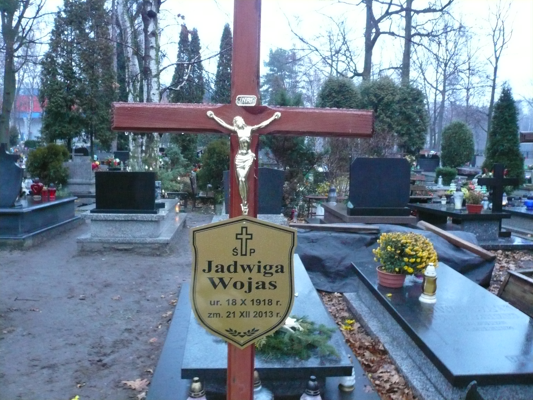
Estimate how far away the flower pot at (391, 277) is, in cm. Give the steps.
Edge pixels: (377, 272), (404, 281)
Physical size ≈ 21.0 cm
Size in the image = √((404 - 377)² + (281 - 272)²) = 28 px
Focal length ≈ 430 px
Depth = focal length × physical size / size in the image = 430 × 21.0 / 28 = 322.5 cm
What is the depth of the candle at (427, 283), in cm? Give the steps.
Edge pixels: (429, 263), (428, 303)
Physical size ≈ 26.4 cm
Size in the image = √((429 - 428)² + (303 - 263)²) = 40 px
Depth = focal length × physical size / size in the image = 430 × 26.4 / 40 = 283.8 cm
